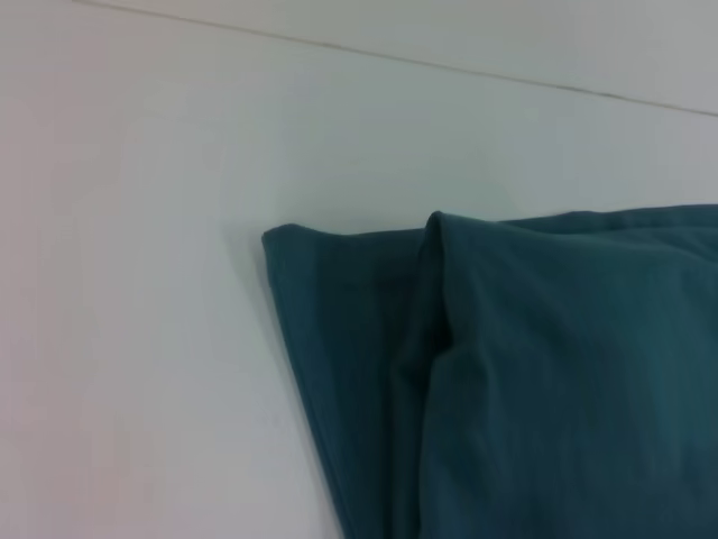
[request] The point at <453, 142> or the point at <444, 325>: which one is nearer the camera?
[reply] the point at <444, 325>
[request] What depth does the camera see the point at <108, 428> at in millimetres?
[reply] 199 mm
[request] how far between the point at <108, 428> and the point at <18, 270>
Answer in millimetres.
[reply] 58 mm
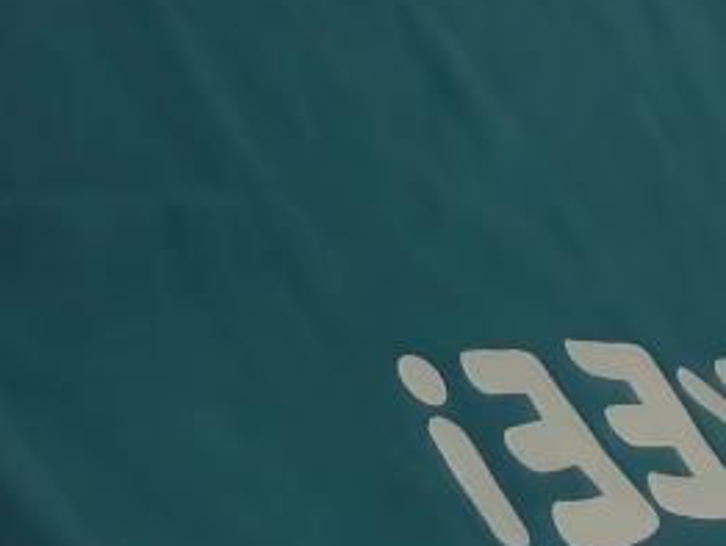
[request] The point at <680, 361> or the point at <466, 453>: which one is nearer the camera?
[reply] the point at <466, 453>
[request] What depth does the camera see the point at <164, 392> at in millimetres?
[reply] 314 mm
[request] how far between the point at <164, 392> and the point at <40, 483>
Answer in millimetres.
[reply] 45 mm
